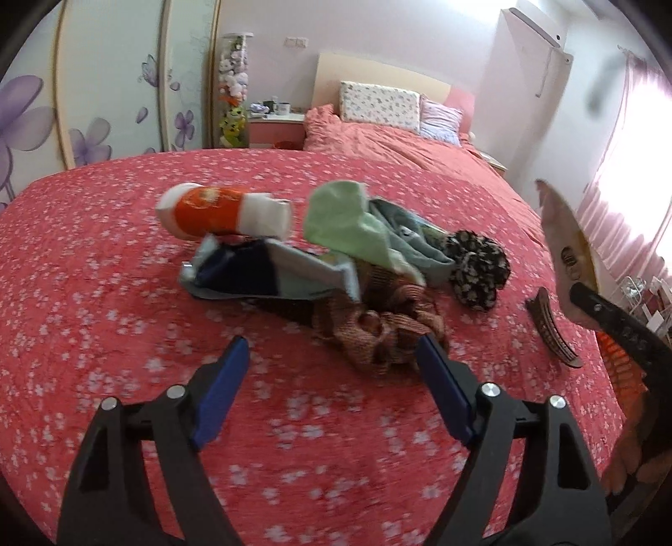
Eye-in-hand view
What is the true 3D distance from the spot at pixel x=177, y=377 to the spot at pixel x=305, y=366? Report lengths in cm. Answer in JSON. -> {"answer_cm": 8.3}
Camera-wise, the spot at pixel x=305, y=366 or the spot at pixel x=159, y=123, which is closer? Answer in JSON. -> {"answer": "spot at pixel x=305, y=366"}
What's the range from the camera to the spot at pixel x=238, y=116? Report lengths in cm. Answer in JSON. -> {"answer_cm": 162.2}
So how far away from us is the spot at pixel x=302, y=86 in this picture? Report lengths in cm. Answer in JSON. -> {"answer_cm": 169.3}
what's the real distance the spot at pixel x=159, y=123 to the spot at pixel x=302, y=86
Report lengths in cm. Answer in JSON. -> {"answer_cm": 119.4}
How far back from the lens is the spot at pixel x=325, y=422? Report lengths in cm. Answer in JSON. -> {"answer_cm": 13.2}
